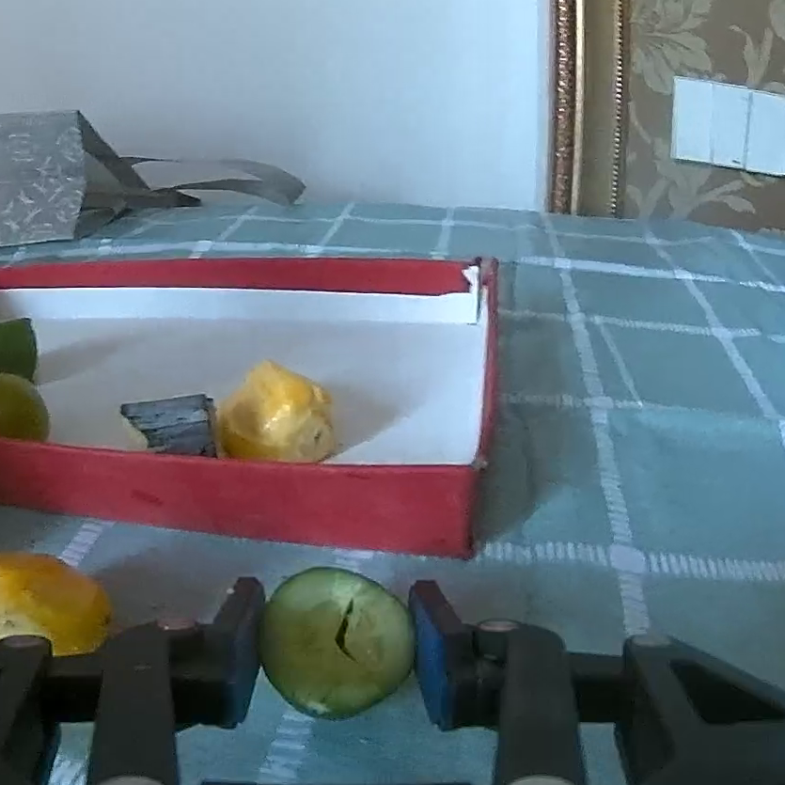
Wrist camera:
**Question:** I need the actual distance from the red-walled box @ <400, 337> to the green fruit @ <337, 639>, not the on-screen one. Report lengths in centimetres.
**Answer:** 24.6 cm

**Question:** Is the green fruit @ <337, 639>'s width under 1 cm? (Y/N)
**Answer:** N

